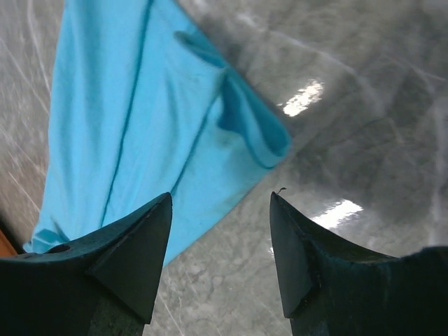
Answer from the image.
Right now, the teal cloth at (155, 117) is 76 millimeters from the gripper tips.
